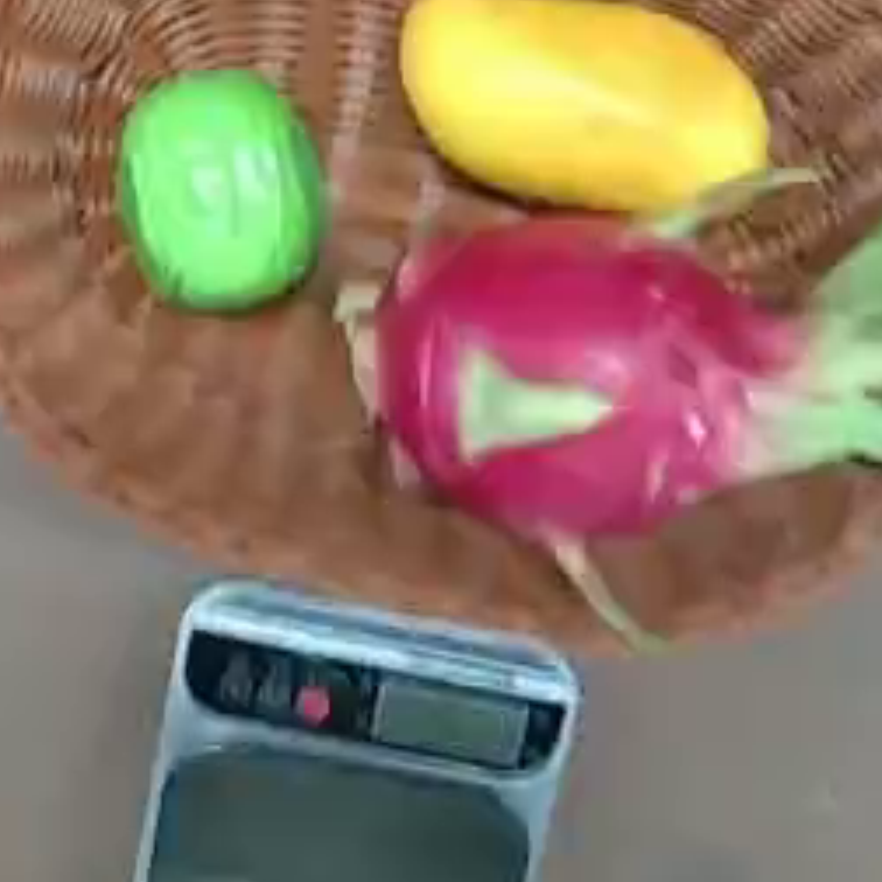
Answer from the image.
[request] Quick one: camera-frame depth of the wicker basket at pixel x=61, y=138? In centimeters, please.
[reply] approx. 46.6 centimeters
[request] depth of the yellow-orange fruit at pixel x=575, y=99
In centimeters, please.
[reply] approx. 41.0 centimeters
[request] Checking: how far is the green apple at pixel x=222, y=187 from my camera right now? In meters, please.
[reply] approx. 0.407 meters
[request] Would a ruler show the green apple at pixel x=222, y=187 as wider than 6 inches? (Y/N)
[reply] N
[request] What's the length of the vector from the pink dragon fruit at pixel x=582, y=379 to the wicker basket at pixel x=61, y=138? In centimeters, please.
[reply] approx. 21.0 centimeters
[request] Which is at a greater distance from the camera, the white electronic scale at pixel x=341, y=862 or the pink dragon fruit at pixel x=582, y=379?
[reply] the white electronic scale
